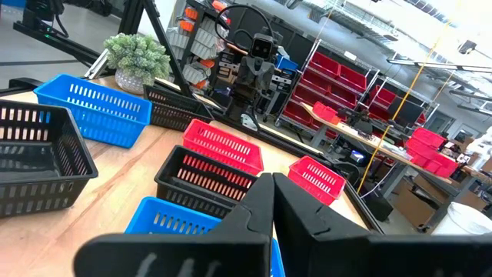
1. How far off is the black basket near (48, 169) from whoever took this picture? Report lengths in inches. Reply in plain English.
Maybe 11.6 inches.
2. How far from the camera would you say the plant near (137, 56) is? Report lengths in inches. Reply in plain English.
Maybe 22.6 inches.
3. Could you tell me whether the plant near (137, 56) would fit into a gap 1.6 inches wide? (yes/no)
no
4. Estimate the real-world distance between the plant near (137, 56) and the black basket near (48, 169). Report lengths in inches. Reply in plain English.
Roughly 14.2 inches in a straight line.
